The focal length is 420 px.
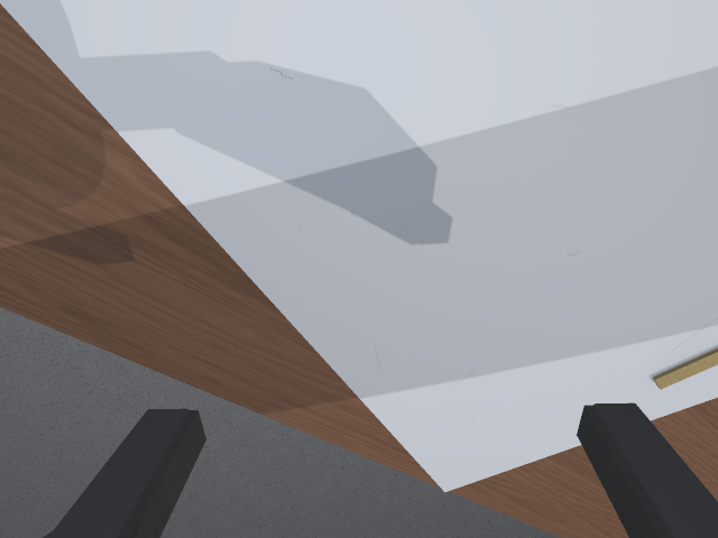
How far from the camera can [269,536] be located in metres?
2.051

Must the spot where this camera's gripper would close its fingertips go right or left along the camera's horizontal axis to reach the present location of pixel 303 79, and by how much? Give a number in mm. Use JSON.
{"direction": "left", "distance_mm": 22}

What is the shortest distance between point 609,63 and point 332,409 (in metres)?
0.164

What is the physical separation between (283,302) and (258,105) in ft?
0.222

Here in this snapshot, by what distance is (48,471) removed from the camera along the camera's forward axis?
1.693 metres

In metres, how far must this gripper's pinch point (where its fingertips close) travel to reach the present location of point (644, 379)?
0.151

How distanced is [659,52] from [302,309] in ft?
0.441

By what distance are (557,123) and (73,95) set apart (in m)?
0.133

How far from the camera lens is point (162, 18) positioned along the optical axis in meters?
0.105

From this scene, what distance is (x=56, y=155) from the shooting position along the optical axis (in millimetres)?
125

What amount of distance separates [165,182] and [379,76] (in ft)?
0.228

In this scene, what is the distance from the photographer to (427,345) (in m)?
0.169

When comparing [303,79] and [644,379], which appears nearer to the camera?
[303,79]

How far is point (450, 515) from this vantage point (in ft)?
6.595

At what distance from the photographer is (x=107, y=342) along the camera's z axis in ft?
0.540

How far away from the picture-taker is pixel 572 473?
0.228 metres

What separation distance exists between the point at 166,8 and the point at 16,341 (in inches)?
62.17

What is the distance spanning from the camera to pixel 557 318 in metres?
0.163

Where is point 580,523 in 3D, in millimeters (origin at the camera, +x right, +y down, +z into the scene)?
(142, 163, 262)

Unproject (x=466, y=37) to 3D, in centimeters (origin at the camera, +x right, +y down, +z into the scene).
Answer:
(2.8, -6.0, 10.8)

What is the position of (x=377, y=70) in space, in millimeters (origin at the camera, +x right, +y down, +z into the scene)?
(5, -53, 112)
